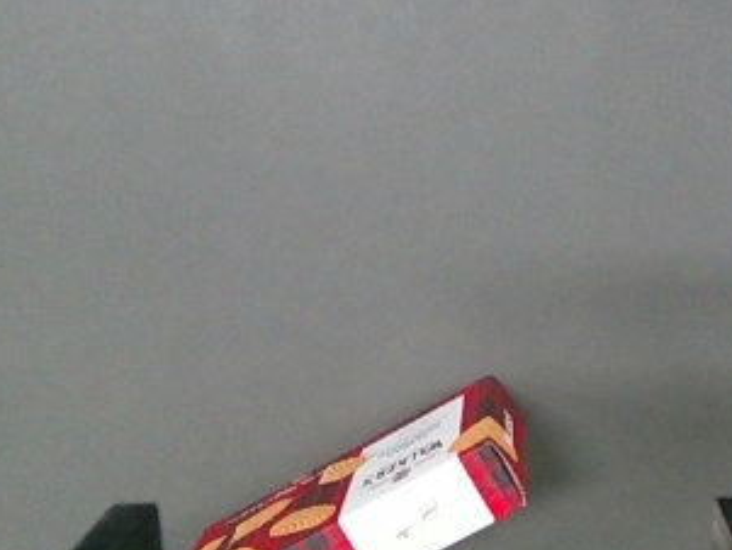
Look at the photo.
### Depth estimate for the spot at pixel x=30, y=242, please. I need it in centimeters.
60.1

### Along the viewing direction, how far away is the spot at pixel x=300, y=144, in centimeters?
56.3

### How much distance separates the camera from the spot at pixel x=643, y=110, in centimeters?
52.9

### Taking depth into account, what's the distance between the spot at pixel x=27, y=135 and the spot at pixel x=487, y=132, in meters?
0.272

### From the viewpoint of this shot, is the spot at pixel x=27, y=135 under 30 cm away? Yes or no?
No.

